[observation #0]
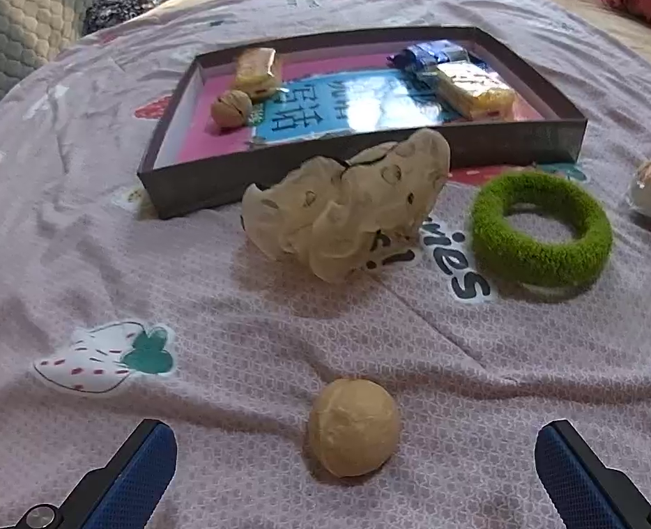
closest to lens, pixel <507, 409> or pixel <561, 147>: pixel <507, 409>
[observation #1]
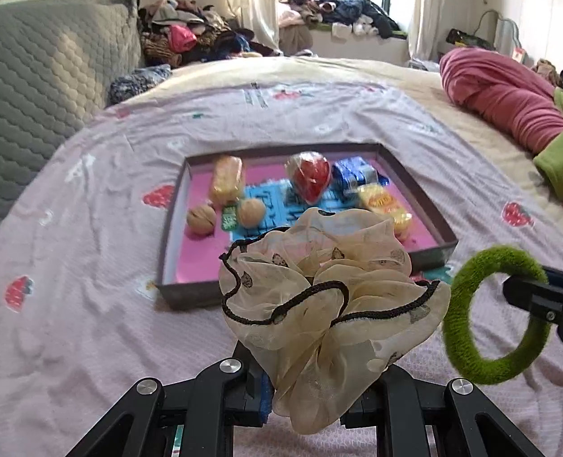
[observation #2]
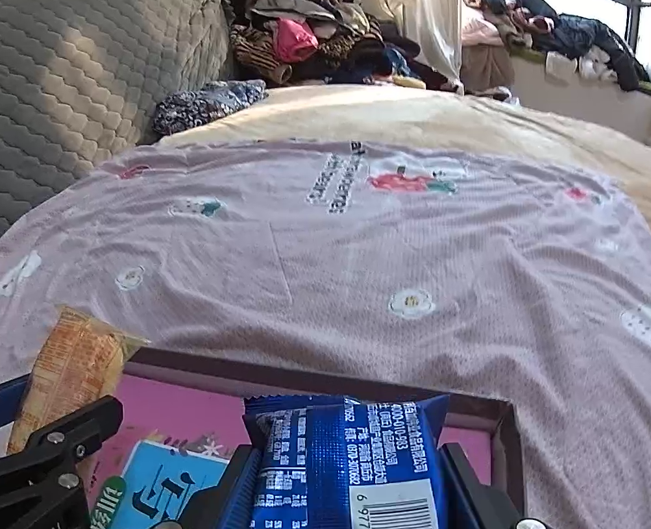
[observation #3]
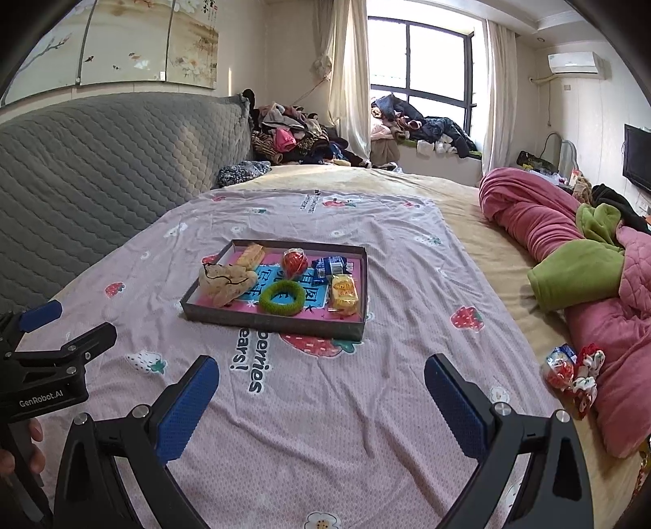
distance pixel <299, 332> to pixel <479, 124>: 3409 millimetres
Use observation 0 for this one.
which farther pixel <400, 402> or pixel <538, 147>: pixel <538, 147>
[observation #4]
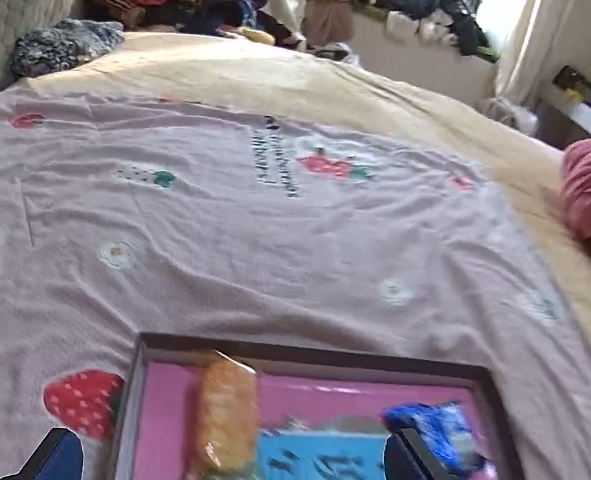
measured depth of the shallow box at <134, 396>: 249 millimetres
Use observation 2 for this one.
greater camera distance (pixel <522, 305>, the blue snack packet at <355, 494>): pixel <522, 305>
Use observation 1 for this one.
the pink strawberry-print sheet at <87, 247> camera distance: 294 millimetres
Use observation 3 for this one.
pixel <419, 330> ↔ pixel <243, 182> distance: 1220 millimetres
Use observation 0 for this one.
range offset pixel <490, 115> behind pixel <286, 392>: 116 millimetres
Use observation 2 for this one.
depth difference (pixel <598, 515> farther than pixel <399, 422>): 51 millimetres
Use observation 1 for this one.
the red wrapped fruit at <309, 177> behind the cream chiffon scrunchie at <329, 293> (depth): 236 millimetres
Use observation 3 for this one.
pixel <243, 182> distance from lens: 1231 millimetres
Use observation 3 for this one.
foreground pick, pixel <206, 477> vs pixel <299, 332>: pixel <206, 477>
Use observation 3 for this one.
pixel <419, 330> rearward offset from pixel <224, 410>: 106 millimetres
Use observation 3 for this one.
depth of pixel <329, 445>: 218 millimetres
